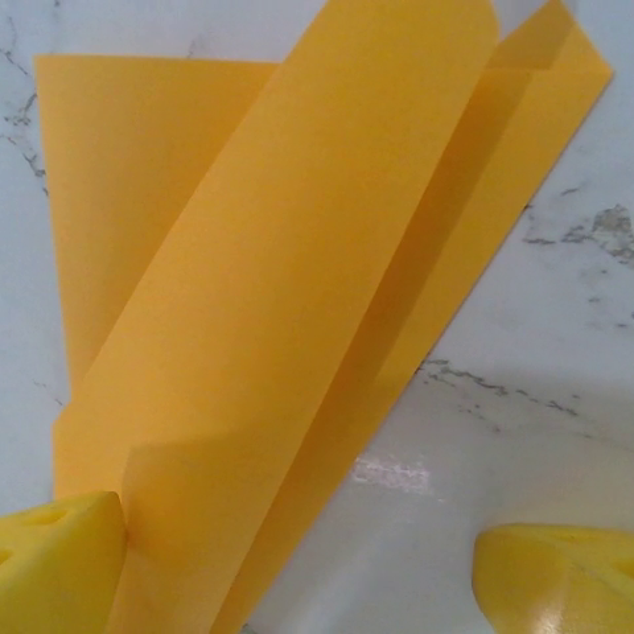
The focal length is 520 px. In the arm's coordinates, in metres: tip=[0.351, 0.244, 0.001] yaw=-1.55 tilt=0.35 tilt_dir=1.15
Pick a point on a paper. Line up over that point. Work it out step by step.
Paper: at (535, 93)
Where the gripper would land: (320, 515)
Offset right in the picture ≈ 0.028 m
Offset up in the picture ≈ 0.070 m
Picture right, in the arm's axes = (cos(yaw), sin(yaw)) = (cos(-1.55), sin(-1.55)) = (0.021, -1.000)
Picture up, in the arm's axes = (-sin(yaw), cos(yaw)) = (1.000, 0.021)
Move = offset right × picture right + offset up × picture up = 0.028 × (0.021, -1.000) + 0.070 × (1.000, 0.021) = (0.071, -0.027) m
Target = tip + move = (0.351, 0.244) + (0.071, -0.027) = (0.422, 0.217) m
Length of the move = √(0.071² + (-0.027)²) = 0.076 m
Lined up before moving (within 0.02 m)? 0.076 ≥ 0.02, so no
